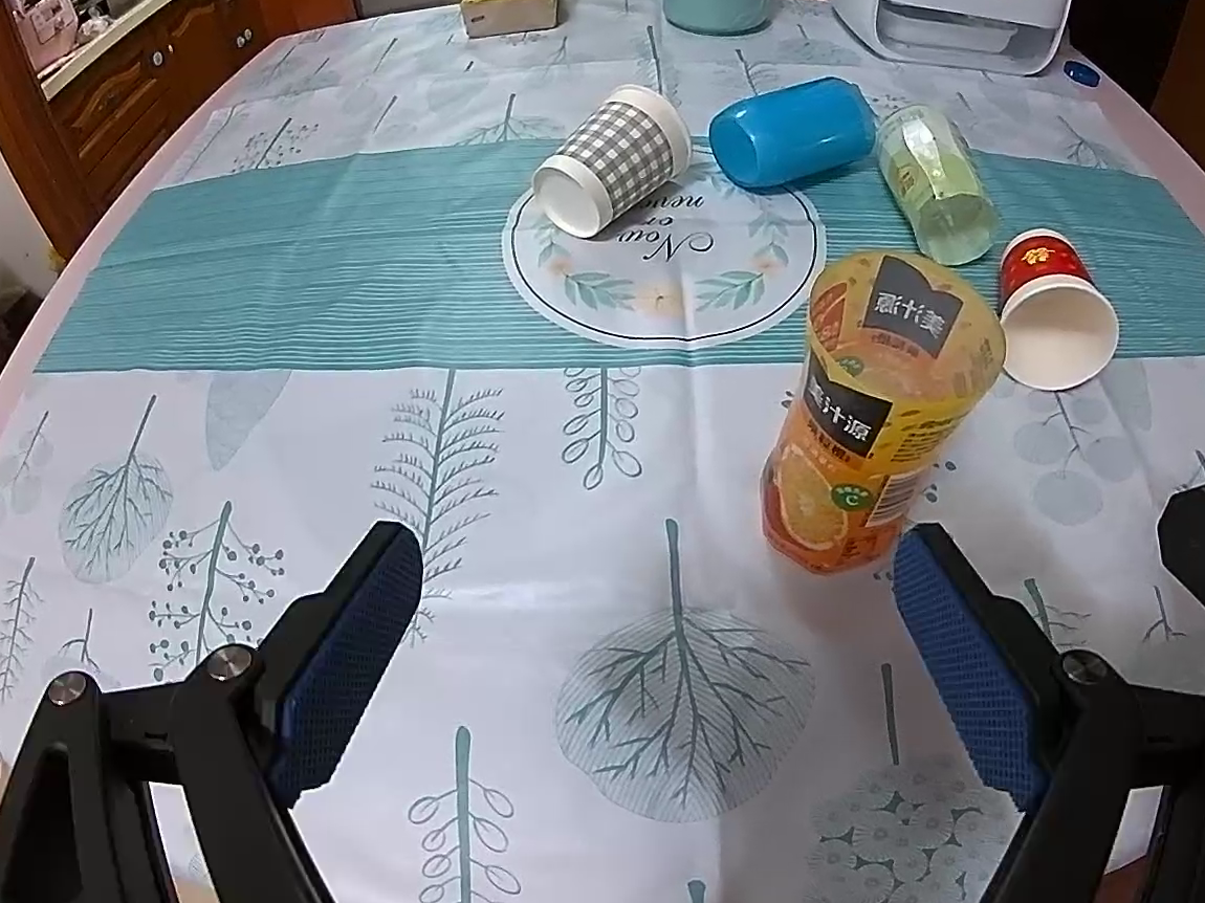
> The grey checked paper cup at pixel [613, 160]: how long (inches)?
4.2
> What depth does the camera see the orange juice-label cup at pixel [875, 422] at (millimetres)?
177
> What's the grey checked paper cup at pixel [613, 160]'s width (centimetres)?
6.2
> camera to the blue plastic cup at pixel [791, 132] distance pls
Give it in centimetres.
39.9
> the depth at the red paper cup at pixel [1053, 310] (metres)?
0.299
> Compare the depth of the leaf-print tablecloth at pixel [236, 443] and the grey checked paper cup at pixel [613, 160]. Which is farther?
grey checked paper cup
